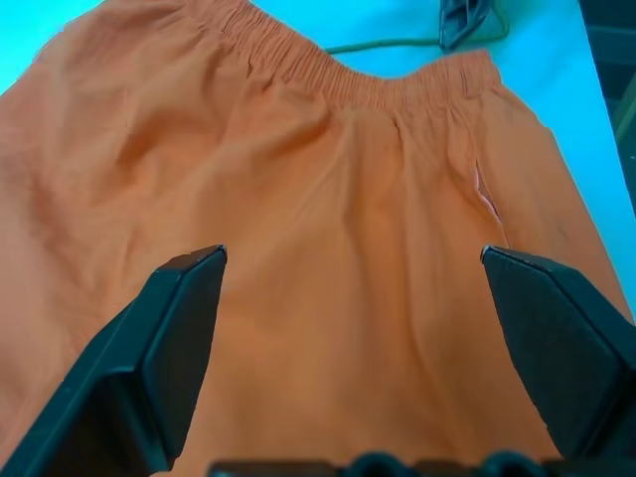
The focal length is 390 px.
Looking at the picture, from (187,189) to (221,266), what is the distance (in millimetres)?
107

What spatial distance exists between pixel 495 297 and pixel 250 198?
126 millimetres

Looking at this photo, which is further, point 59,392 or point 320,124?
point 320,124

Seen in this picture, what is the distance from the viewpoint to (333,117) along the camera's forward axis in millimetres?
218

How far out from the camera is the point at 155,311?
6.8 cm

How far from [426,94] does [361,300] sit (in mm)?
127

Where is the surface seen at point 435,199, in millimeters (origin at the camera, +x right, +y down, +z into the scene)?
(56, -18, 179)

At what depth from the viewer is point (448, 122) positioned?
0.204 metres

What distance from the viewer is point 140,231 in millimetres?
191

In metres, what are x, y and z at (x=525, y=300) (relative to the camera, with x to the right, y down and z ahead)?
(0.047, 0.014, 0.085)

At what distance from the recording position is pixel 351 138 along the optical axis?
0.203m

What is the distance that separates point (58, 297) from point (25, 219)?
5.1 cm

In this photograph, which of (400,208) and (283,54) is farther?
(283,54)

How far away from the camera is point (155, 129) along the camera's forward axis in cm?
21.3

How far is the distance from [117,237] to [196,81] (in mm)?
99

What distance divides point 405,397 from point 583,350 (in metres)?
0.092

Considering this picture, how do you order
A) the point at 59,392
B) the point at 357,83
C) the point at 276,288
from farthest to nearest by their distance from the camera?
the point at 357,83
the point at 276,288
the point at 59,392

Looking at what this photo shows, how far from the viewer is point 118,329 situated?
65 millimetres

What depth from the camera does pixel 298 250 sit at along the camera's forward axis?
0.177 metres

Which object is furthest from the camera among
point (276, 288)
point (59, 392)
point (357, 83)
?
point (357, 83)

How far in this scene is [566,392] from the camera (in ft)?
0.236

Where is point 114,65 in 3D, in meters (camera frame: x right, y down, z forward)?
(-0.120, -0.105, 0.233)

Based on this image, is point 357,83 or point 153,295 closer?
point 153,295
